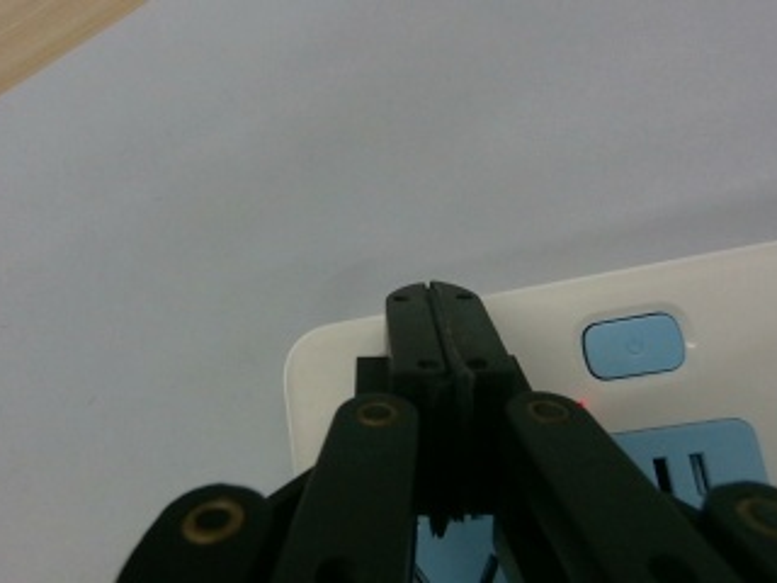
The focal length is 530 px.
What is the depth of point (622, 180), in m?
0.136
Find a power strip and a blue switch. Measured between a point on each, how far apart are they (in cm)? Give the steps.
Power strip: pixel (724, 353), depth ~ 9.8 cm
Blue switch: pixel (634, 346), depth ~ 10.2 cm
Gap in the image plane ~ 1.5 cm
Depth gap = 10.2 - 9.8 = 0.4 cm
Straight-line distance = sqrt(gap in the image plane**2 + depth gap**2) = sqrt(1.5**2 + 0.4**2) = 1.6 cm
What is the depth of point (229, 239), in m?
0.161
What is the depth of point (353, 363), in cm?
11.4
